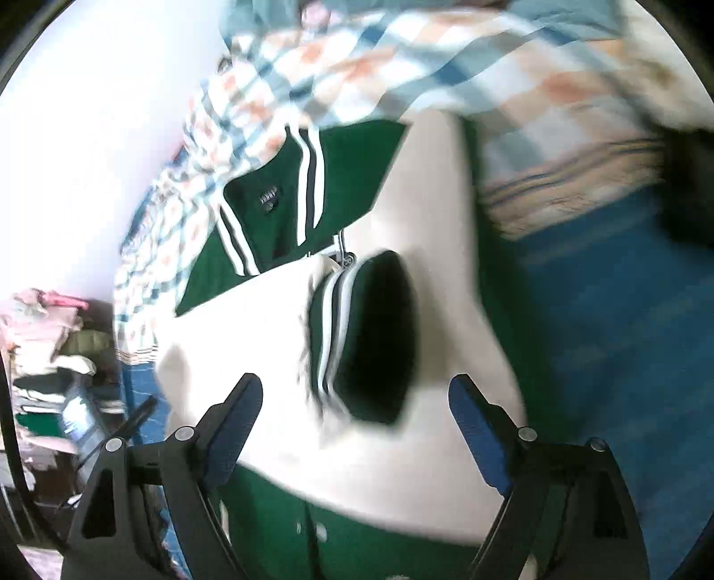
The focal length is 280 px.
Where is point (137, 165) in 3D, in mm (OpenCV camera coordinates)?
(-820, -517, 693)

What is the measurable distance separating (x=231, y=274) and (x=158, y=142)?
2.714ft

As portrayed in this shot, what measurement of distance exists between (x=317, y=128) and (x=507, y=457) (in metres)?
0.312

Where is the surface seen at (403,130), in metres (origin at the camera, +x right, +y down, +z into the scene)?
(0.040, -0.142, 0.192)

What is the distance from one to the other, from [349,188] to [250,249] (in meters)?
0.141

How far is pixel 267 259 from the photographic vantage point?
0.921ft

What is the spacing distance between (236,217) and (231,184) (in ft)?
0.190

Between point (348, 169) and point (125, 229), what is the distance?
129.9 centimetres

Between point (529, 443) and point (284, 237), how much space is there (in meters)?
0.264

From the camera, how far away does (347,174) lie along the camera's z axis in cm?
22.3

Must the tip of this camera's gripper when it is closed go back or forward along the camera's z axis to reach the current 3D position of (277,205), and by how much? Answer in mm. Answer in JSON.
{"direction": "forward", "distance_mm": 147}

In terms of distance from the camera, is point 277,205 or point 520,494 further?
point 277,205

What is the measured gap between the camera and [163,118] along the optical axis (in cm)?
58.1

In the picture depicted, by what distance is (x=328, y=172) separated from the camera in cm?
23.6

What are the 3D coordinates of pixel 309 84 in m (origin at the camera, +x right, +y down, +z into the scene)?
(-0.058, -0.277, 0.265)

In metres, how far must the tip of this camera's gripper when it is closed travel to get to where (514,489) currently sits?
0.092

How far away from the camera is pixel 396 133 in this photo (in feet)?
0.638

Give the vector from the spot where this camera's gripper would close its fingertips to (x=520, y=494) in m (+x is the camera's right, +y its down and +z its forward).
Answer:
(0.038, 0.008, -0.086)

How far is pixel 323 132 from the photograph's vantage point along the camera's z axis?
24.3 cm

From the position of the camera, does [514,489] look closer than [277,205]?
Yes

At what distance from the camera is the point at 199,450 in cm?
6.0

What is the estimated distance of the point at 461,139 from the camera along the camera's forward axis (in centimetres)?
17.0

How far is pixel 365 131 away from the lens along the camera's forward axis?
0.699ft
